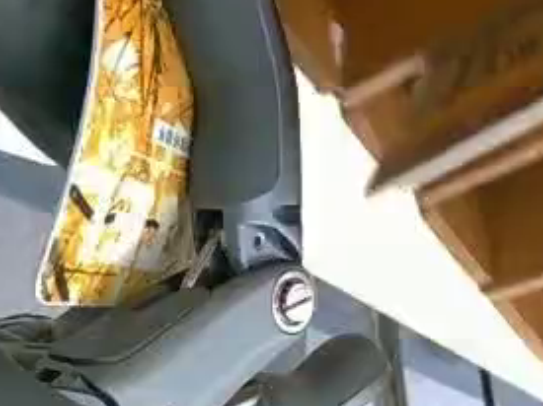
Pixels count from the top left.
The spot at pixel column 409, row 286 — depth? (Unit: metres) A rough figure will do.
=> Looks like 0.41 m.
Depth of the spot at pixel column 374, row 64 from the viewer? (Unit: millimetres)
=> I'd say 167 mm.
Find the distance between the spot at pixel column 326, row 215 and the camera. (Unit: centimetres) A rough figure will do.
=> It's about 36 cm away.
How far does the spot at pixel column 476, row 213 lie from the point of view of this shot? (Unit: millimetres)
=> That's 196 mm.
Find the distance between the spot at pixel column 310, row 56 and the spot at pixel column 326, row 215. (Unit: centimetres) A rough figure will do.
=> Approximately 20 cm.
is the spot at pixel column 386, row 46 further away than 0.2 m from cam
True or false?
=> false
